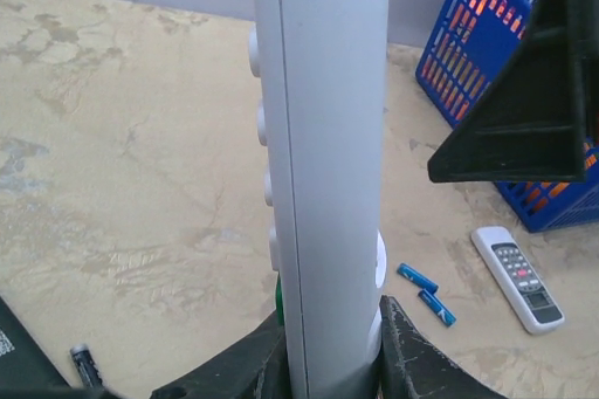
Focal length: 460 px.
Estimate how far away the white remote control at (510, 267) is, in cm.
50.6
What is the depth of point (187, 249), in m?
0.364
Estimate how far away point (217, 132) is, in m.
0.462
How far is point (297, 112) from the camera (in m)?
0.065
